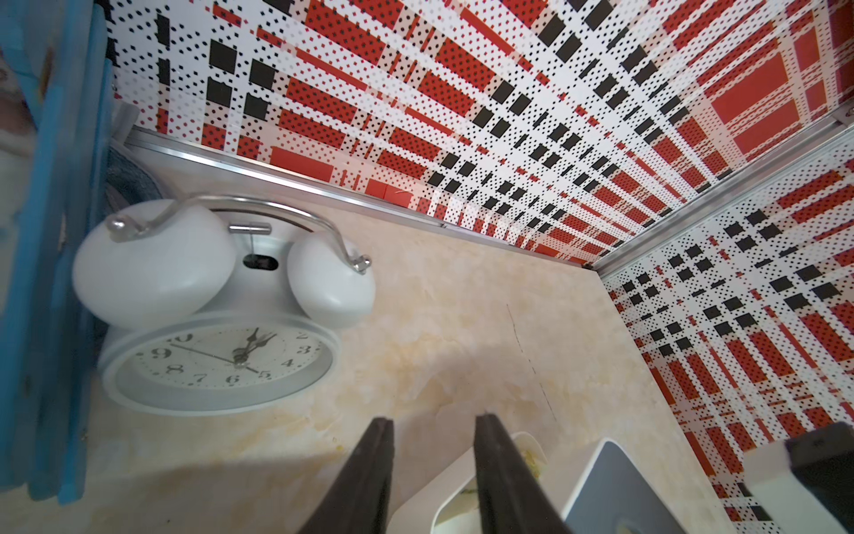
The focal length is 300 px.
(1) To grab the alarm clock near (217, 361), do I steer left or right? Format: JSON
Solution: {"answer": "left"}
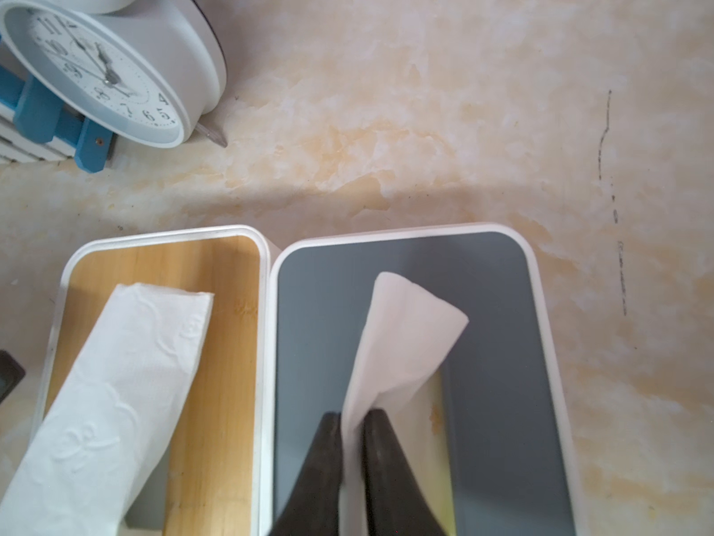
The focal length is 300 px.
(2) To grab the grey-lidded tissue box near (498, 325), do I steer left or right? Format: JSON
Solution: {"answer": "right"}
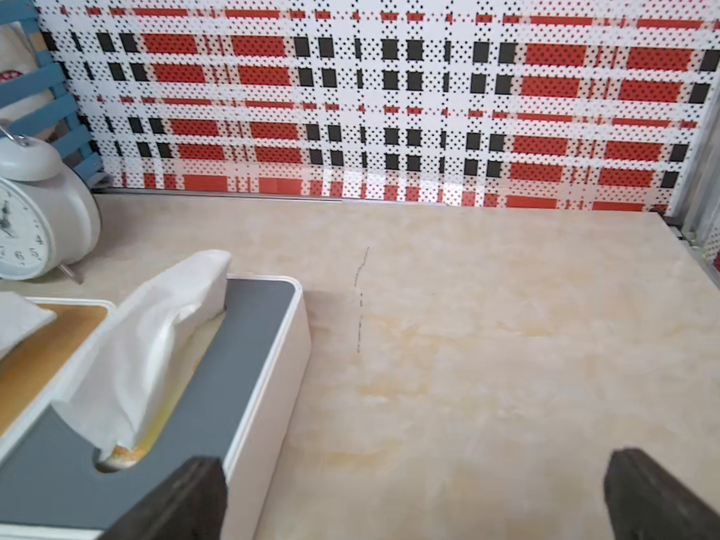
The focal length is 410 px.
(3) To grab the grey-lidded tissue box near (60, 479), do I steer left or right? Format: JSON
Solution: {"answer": "left"}
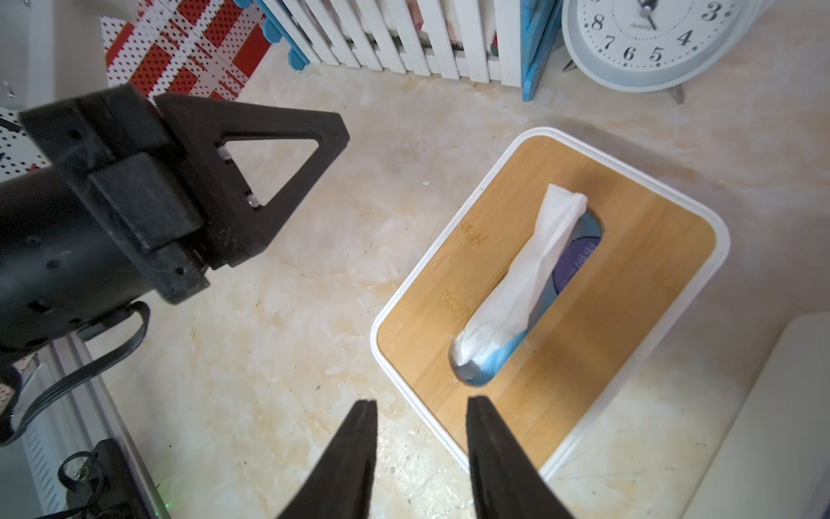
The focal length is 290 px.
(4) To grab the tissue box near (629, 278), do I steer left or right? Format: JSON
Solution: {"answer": "right"}
